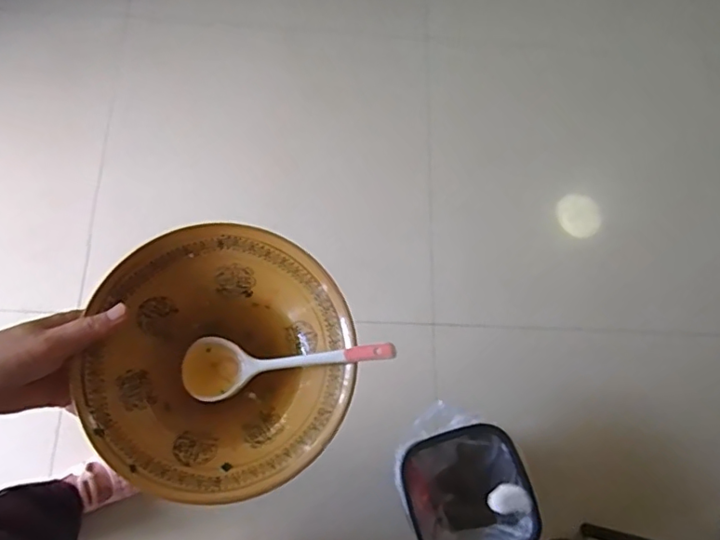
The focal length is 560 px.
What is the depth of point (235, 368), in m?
0.418
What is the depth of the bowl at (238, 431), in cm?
42.7
